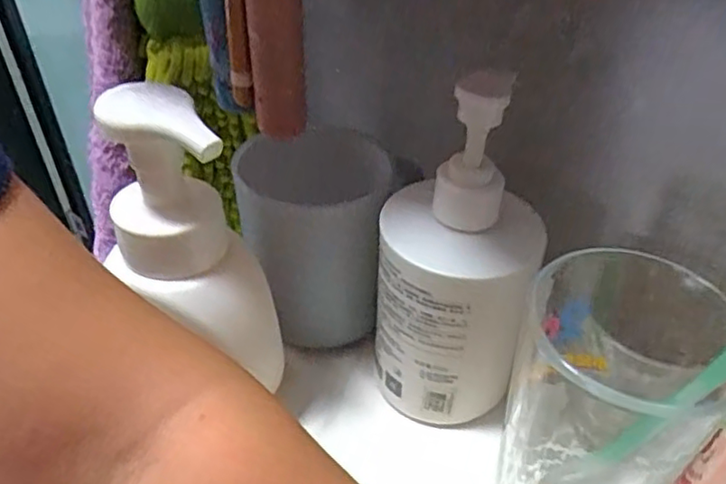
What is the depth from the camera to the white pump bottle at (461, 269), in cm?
30.4
